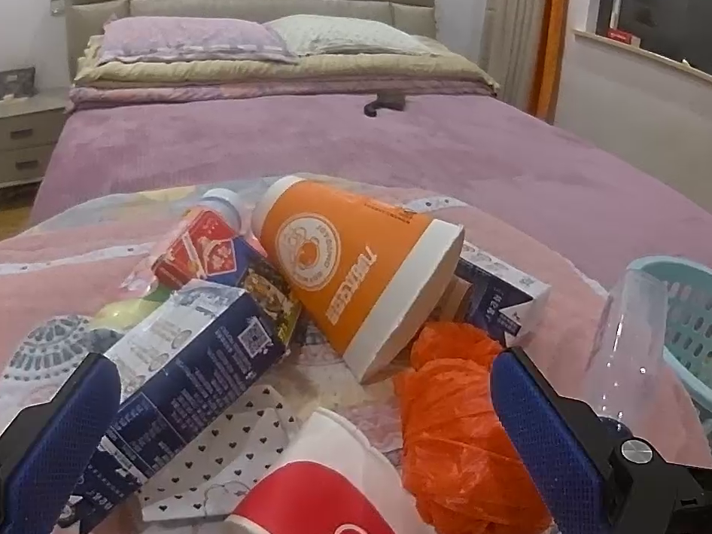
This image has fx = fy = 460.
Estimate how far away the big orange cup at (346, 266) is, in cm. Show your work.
Physical size ≈ 8.3 cm
Opposite edges: (325, 335), (368, 198)
Size in pixels = √((368 − 325)² + (335 − 198)²) = 144 px
Distance = focal length × physical size ÷ size in pixels = 460 × 8.3 ÷ 144 = 26.5 cm
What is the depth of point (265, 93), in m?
1.553
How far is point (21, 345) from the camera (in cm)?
24.8
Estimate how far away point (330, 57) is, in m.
1.661
